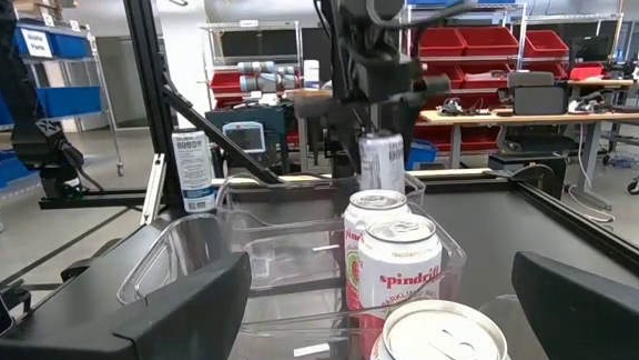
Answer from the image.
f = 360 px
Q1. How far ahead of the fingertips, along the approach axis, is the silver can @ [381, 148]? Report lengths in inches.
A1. around 12.2 inches

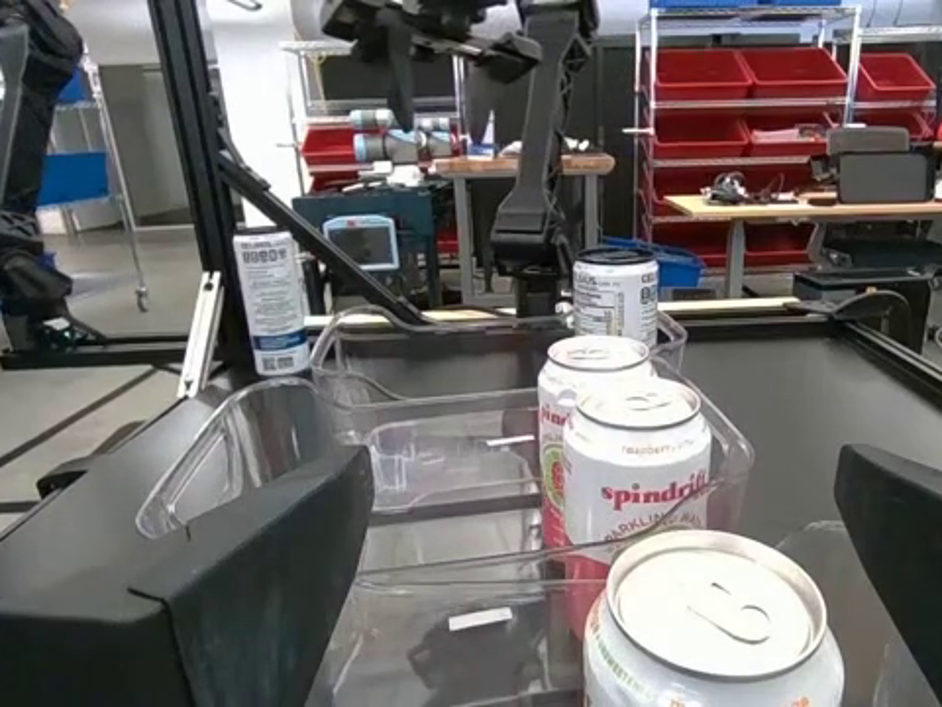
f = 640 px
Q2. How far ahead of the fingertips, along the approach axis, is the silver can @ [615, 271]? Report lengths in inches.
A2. around 12.2 inches

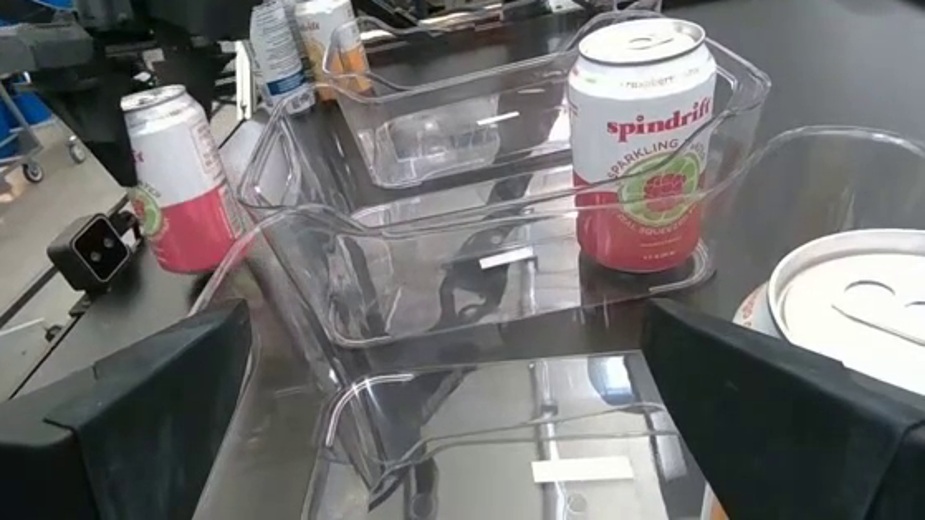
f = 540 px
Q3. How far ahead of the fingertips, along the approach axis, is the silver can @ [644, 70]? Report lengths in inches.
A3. around 5.8 inches

